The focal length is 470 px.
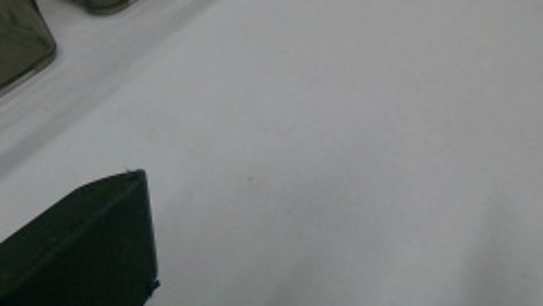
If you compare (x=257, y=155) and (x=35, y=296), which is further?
(x=257, y=155)

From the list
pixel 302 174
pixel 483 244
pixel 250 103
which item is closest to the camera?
pixel 483 244

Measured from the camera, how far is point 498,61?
18.9 centimetres

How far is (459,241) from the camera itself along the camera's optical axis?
0.14 meters

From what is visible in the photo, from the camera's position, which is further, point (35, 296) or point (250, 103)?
point (250, 103)

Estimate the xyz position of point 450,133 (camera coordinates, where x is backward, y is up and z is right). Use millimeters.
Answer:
(-165, 7, 66)

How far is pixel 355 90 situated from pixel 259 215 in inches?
2.59

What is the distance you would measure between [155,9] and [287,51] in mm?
65

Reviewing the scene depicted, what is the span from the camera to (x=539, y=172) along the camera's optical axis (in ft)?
0.50

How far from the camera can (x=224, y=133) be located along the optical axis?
0.559 ft

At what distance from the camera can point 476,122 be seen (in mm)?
168

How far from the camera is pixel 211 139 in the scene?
0.17 m

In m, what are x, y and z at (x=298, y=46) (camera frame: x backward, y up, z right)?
(-0.199, 0.045, 0.012)

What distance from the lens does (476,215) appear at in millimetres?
143

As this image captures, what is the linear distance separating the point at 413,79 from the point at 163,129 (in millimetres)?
97

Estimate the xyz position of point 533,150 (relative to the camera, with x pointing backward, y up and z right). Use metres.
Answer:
(-0.158, 0.001, 0.094)

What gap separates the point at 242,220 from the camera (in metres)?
0.15

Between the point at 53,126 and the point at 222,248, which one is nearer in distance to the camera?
the point at 222,248

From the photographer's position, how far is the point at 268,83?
18.6cm

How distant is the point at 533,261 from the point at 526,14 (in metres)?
0.13

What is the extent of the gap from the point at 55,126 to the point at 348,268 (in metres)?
0.11

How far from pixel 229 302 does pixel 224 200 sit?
1.32 inches

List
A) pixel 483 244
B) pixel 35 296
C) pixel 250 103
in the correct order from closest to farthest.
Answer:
pixel 35 296 → pixel 483 244 → pixel 250 103
